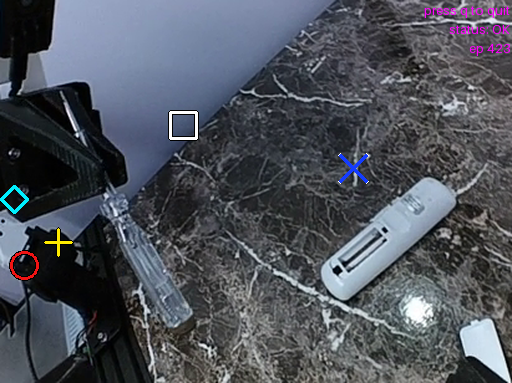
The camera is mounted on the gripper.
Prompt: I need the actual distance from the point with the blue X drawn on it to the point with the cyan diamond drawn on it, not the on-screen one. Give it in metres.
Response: Approximately 0.356 m

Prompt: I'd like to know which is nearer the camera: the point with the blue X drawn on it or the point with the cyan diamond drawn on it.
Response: The point with the cyan diamond drawn on it

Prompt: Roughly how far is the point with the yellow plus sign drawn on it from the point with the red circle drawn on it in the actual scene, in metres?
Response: Approximately 0.061 m

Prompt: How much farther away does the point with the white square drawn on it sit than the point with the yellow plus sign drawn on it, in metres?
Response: Approximately 0.222 m

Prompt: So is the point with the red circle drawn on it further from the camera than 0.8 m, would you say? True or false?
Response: False

